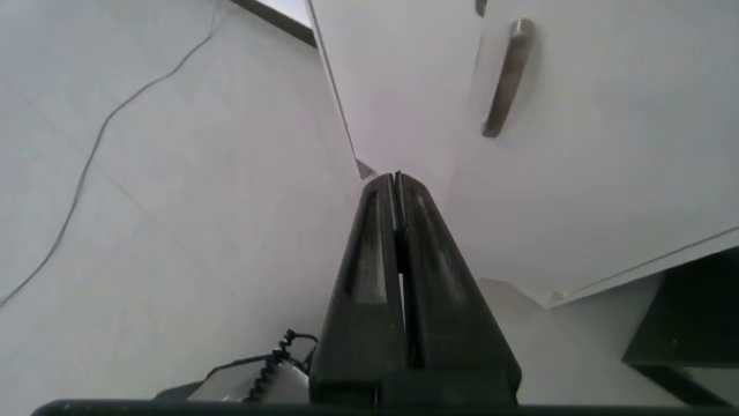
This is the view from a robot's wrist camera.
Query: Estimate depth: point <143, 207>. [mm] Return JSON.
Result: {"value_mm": 1030}
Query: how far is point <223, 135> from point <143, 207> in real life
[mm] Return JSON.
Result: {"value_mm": 291}
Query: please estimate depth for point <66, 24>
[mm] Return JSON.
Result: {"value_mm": 1340}
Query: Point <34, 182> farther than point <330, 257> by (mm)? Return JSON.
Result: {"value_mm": 225}
